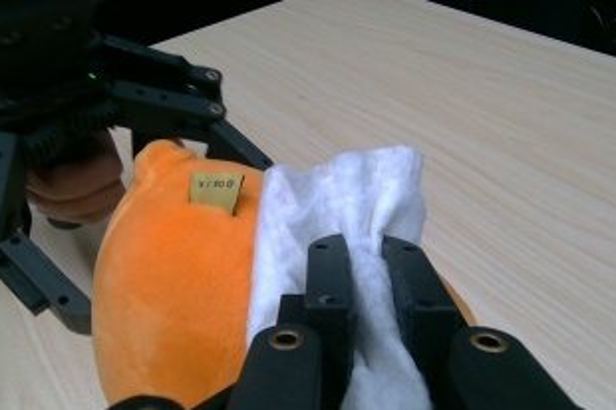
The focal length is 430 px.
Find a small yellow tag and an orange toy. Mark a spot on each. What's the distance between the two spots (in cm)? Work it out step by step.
Small yellow tag: pixel (217, 190), depth ≈ 12.1 cm
Orange toy: pixel (165, 289), depth ≈ 9.9 cm
Offset in the image plane ≈ 2.6 cm
Depth offset = 12.1 - 9.9 = 2.2 cm
Total distance = √(offset in the image plane² + depth offset²) = √(2.6² + 2.2²) = 3.4 cm
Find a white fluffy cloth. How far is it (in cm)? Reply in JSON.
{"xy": [344, 196], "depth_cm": 12.6}
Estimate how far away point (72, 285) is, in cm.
14.6
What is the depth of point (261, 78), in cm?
42.4
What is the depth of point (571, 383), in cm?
19.7
